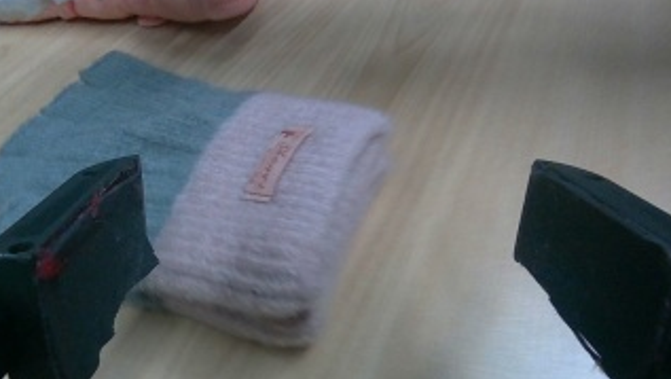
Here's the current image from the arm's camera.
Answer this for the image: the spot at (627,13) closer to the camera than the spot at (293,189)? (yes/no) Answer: no
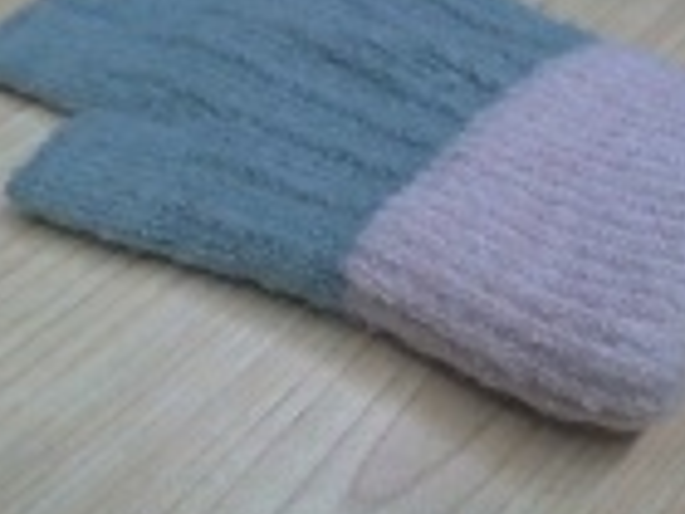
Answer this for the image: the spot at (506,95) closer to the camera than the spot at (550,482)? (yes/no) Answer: no
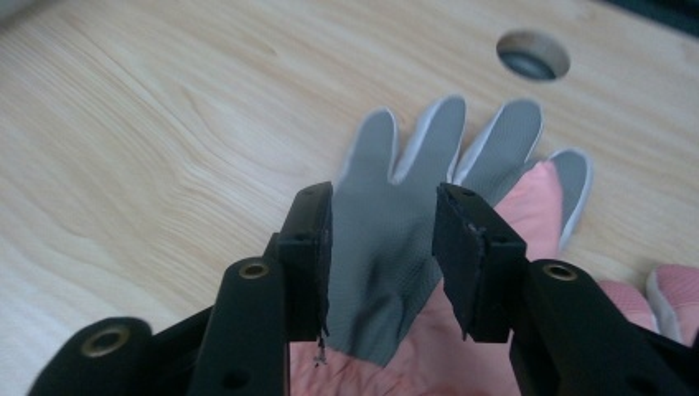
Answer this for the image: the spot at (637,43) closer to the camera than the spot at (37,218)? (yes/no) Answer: no
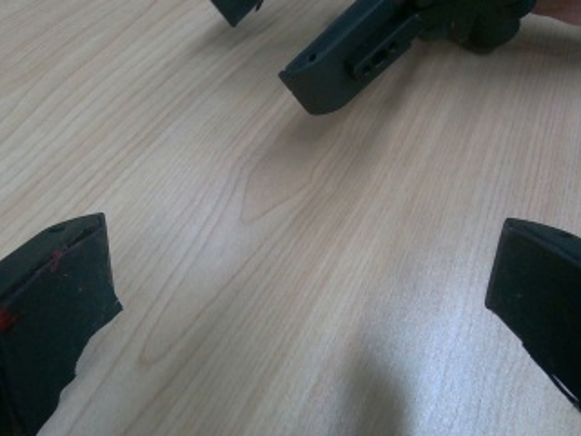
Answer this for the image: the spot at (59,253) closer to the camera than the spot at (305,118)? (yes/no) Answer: yes
